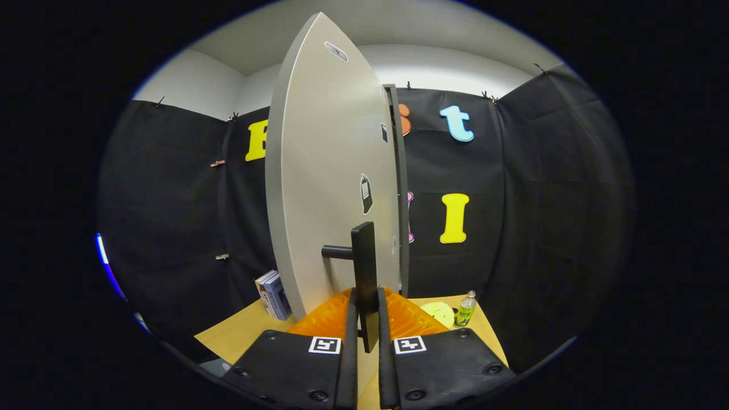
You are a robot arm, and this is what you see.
How big is the depth gap between point [242, 266] and the bottle seen at [465, 310]? Answer in a sentence.
Answer:
Along the optical axis, point [242, 266] lies beyond the bottle seen at [465, 310] by 42 cm.
Please tell me the depth of point [405, 286] as seen from the camera. Tell me briefly.
Answer:
The distance between the lens and point [405, 286] is 45 cm.
please estimate depth for point [422, 117]
Answer in a sentence.
Answer:
Relative to the camera, point [422, 117] sits at a depth of 84 cm.
Is point [471, 183] farther from the camera than point [343, 316]?
Answer:
Yes
How far from the camera would you say point [453, 147] is? Tell me briefly.
Answer:
From the lens, point [453, 147] is about 86 cm away.
